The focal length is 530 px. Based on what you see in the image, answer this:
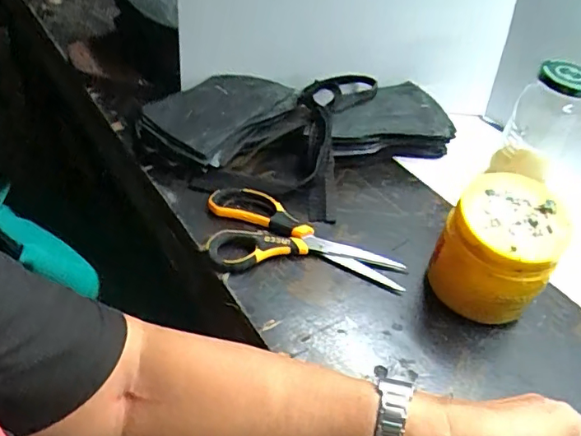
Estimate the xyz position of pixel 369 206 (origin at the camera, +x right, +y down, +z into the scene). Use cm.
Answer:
(8.6, -1.3, 57.2)

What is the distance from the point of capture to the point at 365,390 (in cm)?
33.2

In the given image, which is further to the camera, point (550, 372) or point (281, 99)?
point (281, 99)

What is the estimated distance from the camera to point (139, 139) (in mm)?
600

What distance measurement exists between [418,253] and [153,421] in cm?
29.4

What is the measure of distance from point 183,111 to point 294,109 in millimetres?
133

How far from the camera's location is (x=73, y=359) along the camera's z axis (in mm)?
286

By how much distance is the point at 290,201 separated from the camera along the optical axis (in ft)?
1.82

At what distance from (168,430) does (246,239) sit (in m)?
0.21

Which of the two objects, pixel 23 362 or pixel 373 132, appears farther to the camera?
pixel 373 132

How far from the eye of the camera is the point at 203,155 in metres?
0.57

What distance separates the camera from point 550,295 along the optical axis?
485 mm

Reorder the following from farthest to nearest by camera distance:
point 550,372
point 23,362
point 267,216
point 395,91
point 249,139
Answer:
point 395,91 > point 249,139 > point 267,216 > point 550,372 > point 23,362

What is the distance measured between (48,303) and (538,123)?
0.48m

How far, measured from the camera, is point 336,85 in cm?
68.4

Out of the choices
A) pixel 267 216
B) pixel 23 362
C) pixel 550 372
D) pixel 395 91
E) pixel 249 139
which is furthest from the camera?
pixel 395 91

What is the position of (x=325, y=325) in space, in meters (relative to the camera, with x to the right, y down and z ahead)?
(0.030, 0.092, 0.449)

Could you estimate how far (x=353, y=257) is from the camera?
0.50 metres

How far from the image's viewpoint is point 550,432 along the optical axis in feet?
1.06

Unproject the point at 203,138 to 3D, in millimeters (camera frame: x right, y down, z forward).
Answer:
(-96, -88, 581)

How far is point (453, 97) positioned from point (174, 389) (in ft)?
1.86

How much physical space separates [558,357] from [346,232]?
0.22 metres
